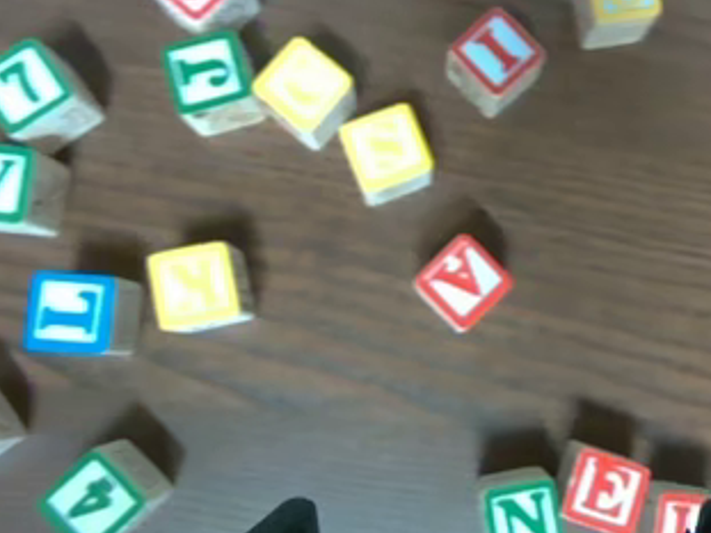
Find the distance between the spot at pixel column 234, row 289 and the camera. Use inches. Number only. 11.9
Not the pixel distance, the real one: how far is the spot at pixel column 110, row 323 from the spot at pixel column 476, row 53 (inches)? Number only. 7.0
What's the range from the camera to the spot at pixel column 40, row 202 (inches)? Number only. 12.7
If I drew a straight line from the spot at pixel column 483, row 17 to the spot at pixel column 238, row 502, how long would it be (inches)? Number only. 9.4
Roughly how far is the spot at pixel column 40, row 202 from the spot at pixel column 88, row 293 in the actual scene (inches)? Number only. 1.8
In this picture, how far from the camera is the spot at pixel column 476, row 53 (inches)? Number only. 12.0
Estimate the camera's range to the spot at pixel column 238, row 502. Use inches. Number only. 12.7
Work out how far the spot at pixel column 483, row 17 is from the camera's viewpoint. Use inches. Number only. 13.3
